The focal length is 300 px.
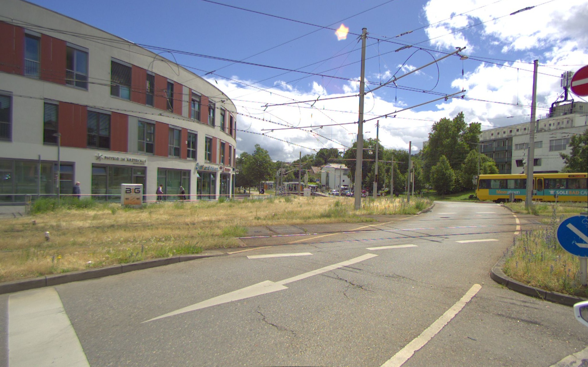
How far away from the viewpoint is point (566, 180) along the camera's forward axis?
3373 cm

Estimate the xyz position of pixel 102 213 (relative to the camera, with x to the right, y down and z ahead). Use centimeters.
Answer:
(-945, 131, 1467)

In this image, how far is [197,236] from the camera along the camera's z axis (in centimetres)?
891

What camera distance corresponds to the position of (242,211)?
641 inches

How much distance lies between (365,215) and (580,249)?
10034 mm

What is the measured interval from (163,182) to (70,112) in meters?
8.95

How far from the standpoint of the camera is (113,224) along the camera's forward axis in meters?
10.9

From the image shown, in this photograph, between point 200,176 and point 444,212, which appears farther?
point 200,176

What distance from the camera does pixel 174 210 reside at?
15.9 meters

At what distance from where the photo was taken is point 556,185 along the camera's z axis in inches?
1344

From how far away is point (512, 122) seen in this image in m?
78.0

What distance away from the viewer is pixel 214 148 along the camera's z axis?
35.6 meters

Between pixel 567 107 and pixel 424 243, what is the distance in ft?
284

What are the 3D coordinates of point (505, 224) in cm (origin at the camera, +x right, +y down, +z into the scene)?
(851, 149, 1226)

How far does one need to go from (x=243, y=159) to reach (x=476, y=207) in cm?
4091

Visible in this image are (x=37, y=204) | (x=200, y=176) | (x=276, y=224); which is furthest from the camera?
(x=200, y=176)

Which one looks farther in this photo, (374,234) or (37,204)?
(37,204)

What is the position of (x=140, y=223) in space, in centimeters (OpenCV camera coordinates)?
(-585, 137, 1135)

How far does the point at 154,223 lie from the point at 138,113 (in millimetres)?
17057

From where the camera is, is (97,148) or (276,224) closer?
(276,224)

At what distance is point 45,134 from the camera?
20015 mm

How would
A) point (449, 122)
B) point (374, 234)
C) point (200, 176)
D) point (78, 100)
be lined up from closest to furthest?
point (374, 234)
point (78, 100)
point (200, 176)
point (449, 122)

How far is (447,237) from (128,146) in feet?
79.1
